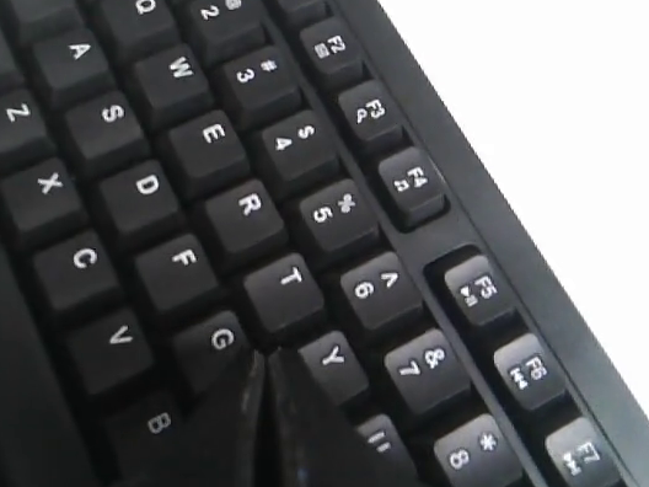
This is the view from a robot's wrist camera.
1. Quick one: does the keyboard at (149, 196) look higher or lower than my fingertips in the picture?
In the picture, the keyboard at (149, 196) appears higher than the fingertips.
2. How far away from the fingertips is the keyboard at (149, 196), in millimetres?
Looks like 55 mm.
